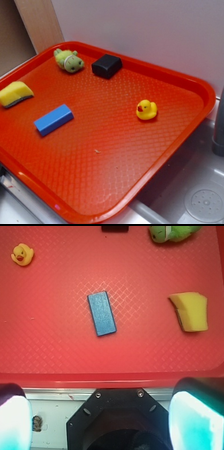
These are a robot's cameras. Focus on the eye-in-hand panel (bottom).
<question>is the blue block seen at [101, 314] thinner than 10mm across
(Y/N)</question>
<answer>N</answer>
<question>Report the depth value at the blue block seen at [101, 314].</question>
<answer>about 282mm</answer>
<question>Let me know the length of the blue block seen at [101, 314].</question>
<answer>about 63mm</answer>
